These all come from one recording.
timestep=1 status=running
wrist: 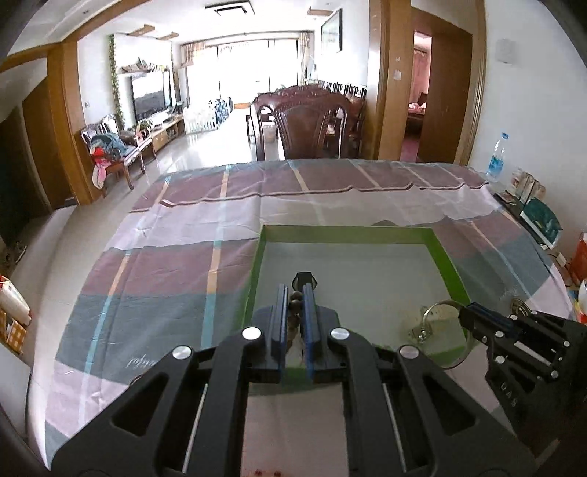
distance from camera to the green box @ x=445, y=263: 10.9 inches.
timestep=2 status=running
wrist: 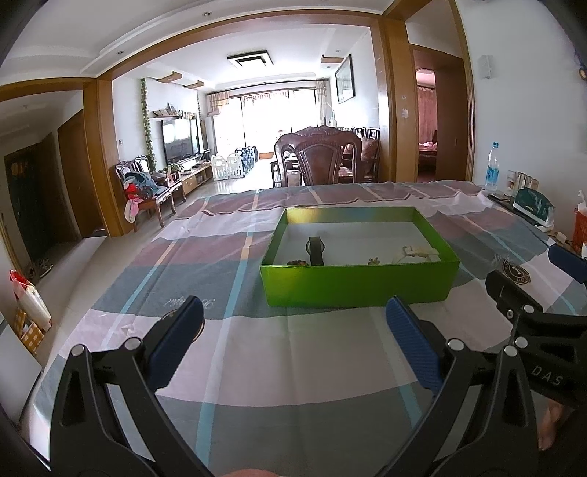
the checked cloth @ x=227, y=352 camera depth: 9.5 inches.
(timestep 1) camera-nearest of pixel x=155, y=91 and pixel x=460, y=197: Pixel x=460, y=197.
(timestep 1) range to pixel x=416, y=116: 152.5 inches.
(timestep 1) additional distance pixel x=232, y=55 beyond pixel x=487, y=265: 142.2 inches.
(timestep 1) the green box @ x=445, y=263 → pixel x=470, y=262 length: 5.8 inches.
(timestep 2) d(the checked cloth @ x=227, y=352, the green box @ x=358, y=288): 7.3 inches.
